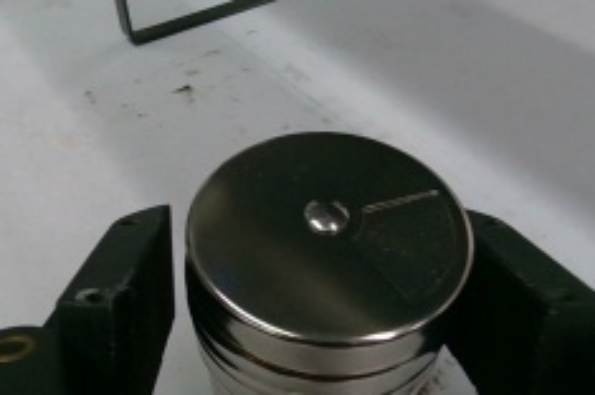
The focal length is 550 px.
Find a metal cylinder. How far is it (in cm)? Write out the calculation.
Location: (330, 236)
Edges: (188, 273), (428, 361)
Span in the image = sqrt((428 - 188)^2 + (361 - 273)^2) = 256 px
True span ≈ 3.4 cm
Distance = focal length * true span / span in the image = 550 * 3.4 / 256 = 7.3 cm
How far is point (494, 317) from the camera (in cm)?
7.9
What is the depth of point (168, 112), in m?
0.231
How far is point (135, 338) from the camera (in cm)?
7.6
